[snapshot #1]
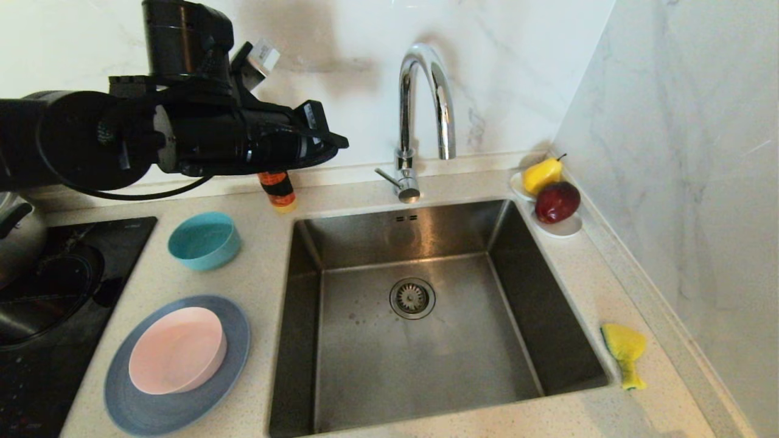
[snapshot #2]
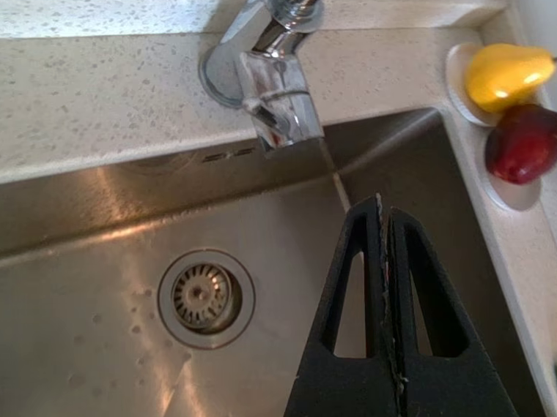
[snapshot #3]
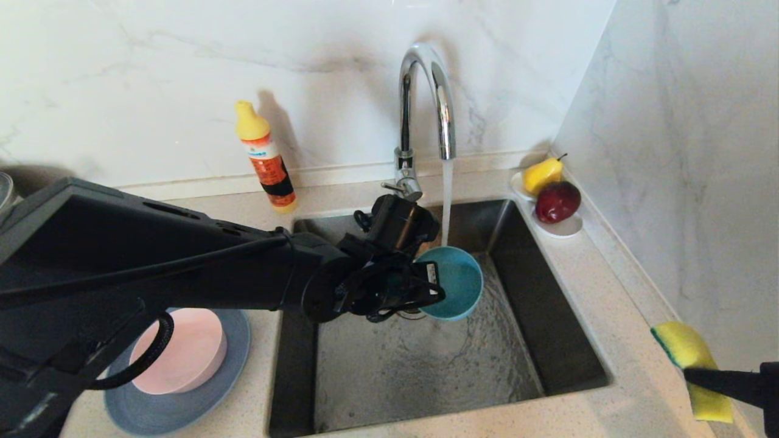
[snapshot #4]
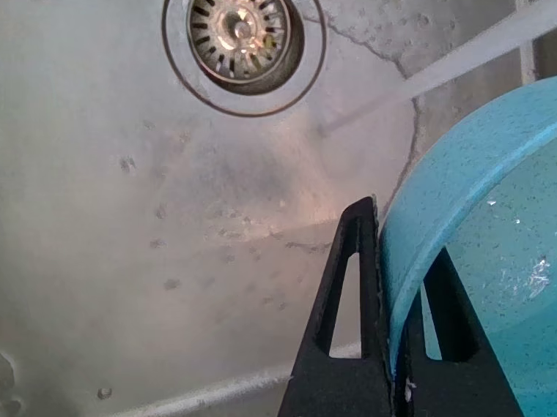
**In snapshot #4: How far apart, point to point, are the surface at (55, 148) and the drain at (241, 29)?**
roughly 160 mm

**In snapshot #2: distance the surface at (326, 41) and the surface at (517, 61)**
I'd say 207 mm.

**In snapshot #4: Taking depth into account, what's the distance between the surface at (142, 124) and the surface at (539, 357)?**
It comes to 311 mm.

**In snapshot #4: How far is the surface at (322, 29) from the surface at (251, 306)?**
approx 232 mm

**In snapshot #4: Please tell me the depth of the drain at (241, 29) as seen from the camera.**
Its depth is about 378 mm.

